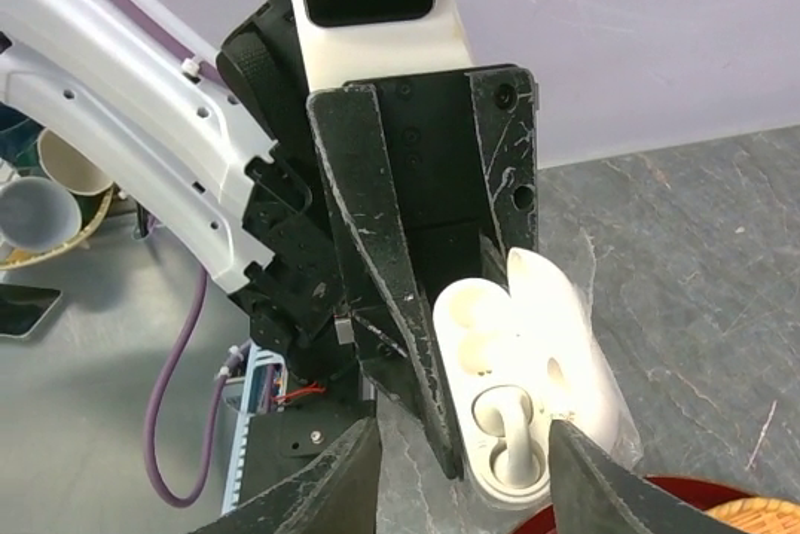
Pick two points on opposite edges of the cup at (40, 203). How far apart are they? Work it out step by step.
Physical span ≈ 8.4 cm
Opposite edges: (40, 177), (40, 252)
Span in pixels = 252 - 177 = 75 px
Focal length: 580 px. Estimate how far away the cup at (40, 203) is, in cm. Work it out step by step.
Depth = focal length × physical span / span in pixels = 580 × 8.4 / 75 = 65.0 cm
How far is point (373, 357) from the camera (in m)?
0.214
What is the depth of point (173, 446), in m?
0.525
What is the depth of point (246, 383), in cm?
56.0
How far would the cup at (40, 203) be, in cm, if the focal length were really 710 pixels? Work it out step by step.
Depth = focal length × physical span / span in pixels = 710 × 8.4 / 75 = 79.5 cm
